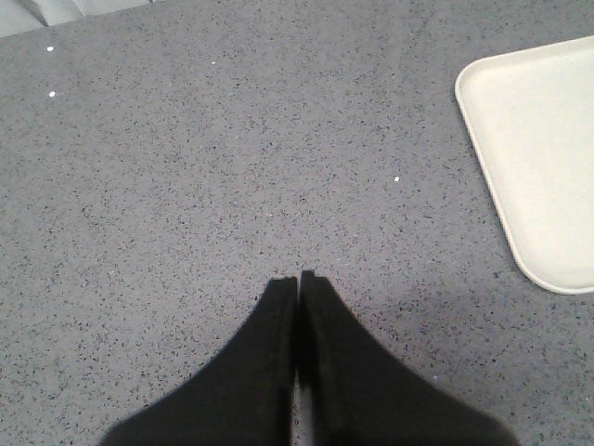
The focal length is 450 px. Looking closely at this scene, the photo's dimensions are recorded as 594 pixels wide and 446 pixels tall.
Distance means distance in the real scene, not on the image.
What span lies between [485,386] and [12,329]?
379mm

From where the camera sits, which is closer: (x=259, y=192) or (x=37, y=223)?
(x=259, y=192)

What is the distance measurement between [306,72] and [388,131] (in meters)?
0.11

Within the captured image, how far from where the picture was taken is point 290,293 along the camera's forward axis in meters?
0.11

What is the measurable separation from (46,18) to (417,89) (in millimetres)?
469

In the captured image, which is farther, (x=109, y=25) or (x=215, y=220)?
(x=109, y=25)

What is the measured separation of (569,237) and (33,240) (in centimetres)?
45.7

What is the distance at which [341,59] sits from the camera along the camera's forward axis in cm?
46.7

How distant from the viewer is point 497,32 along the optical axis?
445 mm

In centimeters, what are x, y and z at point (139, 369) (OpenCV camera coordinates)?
(-12.2, 12.9, 35.4)

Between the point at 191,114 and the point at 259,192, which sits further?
the point at 191,114

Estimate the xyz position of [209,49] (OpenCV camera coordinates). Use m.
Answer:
(-0.099, -0.170, 0.509)

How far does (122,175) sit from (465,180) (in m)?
0.32

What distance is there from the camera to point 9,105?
0.53 meters

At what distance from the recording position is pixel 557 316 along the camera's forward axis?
1.046ft

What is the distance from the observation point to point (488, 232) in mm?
355

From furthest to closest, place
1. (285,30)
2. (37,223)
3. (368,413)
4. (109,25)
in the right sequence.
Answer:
(109,25)
(285,30)
(37,223)
(368,413)

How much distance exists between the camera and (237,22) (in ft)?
1.71

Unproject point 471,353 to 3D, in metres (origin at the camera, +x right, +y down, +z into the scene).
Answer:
(0.121, 0.105, 0.318)

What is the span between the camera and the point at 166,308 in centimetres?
37.4

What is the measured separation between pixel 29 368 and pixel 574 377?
0.41 metres

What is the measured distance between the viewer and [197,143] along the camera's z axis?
449mm

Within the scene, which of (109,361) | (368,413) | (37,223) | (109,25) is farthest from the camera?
(109,25)
